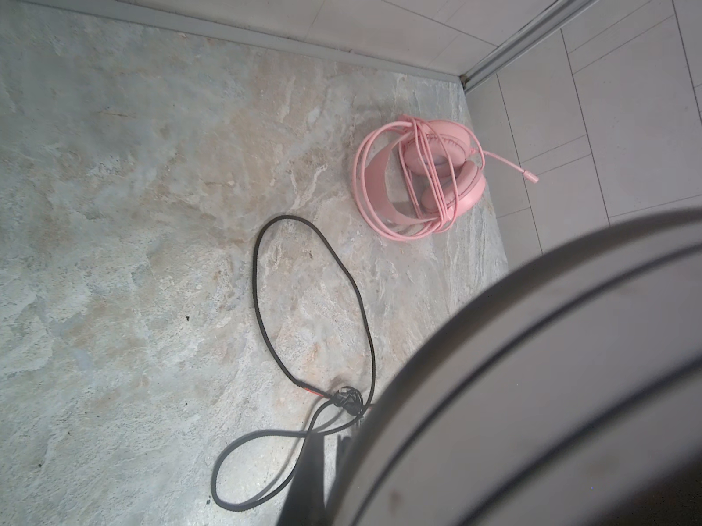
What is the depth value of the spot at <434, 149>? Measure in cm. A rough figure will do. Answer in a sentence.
Its depth is about 48 centimeters.

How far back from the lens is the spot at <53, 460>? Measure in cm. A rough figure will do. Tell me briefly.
Maybe 21 centimeters.

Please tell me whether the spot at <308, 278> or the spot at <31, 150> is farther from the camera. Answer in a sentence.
I'd go with the spot at <308, 278>.

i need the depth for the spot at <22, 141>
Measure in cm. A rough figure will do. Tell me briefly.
Looks like 24 centimeters.

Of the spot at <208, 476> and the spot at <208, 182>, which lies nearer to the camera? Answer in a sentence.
The spot at <208, 476> is in front.

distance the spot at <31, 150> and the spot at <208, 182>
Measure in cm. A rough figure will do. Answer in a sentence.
The distance is about 15 centimeters.

